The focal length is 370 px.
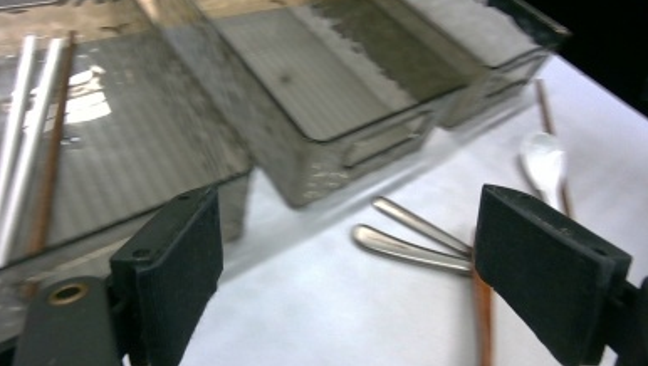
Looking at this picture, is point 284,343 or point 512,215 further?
point 284,343

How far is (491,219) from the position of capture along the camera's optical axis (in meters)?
0.093

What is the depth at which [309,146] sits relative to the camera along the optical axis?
0.212 meters

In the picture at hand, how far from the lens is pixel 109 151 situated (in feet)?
0.858

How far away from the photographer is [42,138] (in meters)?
0.253

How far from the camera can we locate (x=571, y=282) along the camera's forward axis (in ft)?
0.232

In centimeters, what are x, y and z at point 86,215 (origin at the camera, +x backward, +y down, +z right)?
(-23.1, 2.1, -15.3)

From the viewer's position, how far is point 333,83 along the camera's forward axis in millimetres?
364

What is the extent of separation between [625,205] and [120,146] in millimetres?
457

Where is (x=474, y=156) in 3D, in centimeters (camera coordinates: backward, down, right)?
(-34.9, -2.5, 14.3)

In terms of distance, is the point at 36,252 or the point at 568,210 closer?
the point at 36,252

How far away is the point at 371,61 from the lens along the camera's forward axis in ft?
1.161

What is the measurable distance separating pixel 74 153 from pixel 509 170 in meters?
0.366

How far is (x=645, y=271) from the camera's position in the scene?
1.025 feet

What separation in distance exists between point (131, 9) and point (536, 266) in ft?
1.030

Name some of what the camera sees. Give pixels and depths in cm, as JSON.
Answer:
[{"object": "brown chopstick", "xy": [51, 158], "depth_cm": 24.4}]

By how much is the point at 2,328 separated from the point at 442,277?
0.253m

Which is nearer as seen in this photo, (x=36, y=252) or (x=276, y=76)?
(x=36, y=252)
